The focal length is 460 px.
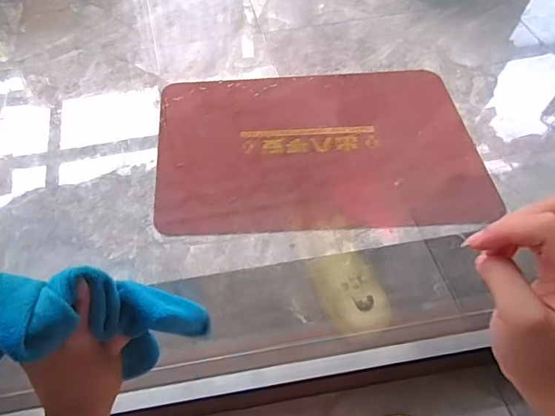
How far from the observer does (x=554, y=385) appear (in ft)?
1.047

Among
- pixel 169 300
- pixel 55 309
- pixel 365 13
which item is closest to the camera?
pixel 55 309

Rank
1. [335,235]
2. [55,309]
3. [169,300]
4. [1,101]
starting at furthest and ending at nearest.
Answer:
[1,101] → [335,235] → [169,300] → [55,309]

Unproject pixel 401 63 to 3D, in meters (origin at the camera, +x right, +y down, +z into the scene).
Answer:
(0.357, -0.431, 1.390)

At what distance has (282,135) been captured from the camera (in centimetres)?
120.5

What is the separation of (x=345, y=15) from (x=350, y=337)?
3.439 feet

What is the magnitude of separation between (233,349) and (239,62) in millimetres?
829

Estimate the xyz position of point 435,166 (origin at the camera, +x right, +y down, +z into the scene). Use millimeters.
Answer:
(364, -106, 1164)

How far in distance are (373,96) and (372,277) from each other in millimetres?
564

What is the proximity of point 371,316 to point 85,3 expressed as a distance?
137.1 centimetres

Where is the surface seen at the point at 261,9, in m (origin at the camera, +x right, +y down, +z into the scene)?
(-0.055, -0.671, 1.498)

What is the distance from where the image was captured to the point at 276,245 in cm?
103.2

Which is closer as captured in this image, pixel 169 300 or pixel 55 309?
pixel 55 309

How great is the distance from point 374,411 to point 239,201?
0.478 metres

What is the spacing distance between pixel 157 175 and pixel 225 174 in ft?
0.560

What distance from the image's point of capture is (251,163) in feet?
3.672

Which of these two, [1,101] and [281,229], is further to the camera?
[1,101]

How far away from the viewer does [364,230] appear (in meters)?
1.063

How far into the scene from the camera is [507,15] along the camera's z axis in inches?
63.00

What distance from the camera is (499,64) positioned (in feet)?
4.706

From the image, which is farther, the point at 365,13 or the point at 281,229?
the point at 365,13

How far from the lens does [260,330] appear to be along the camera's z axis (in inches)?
37.00

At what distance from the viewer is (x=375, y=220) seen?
1.073m
